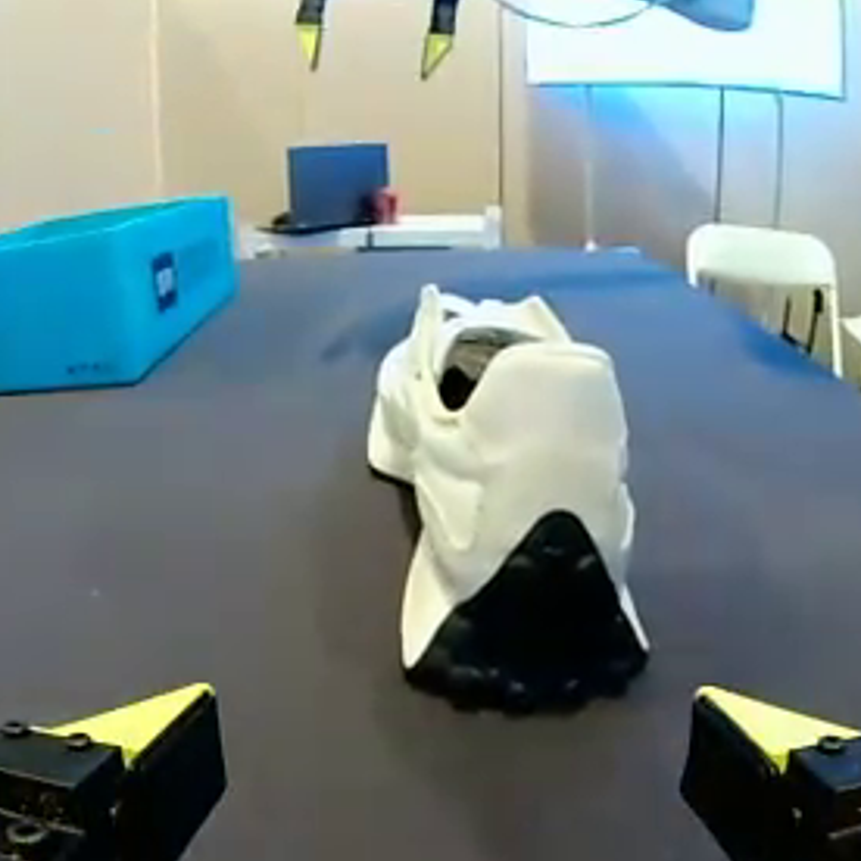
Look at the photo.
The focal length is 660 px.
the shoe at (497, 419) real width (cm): 7
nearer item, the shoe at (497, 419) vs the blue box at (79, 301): shoe
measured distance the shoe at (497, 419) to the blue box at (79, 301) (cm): 47
